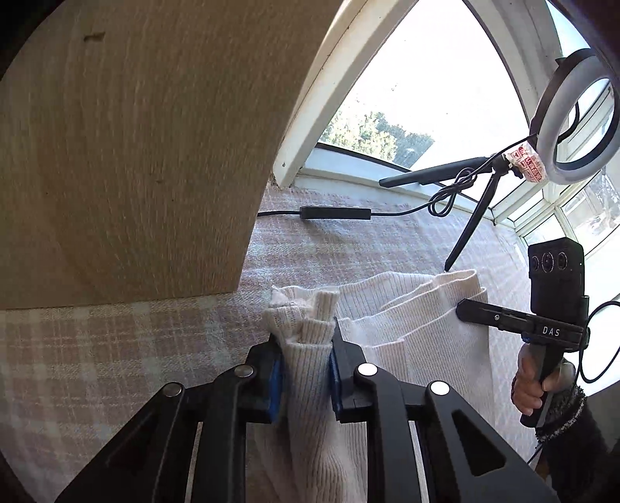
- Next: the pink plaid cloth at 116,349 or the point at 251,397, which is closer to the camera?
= point at 251,397
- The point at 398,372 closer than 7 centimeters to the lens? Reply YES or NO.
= NO.
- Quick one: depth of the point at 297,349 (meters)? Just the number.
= 0.089
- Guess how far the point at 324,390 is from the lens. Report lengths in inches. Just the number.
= 3.5
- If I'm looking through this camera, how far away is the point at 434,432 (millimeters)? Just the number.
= 48
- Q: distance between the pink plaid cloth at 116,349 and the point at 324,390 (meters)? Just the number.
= 0.120
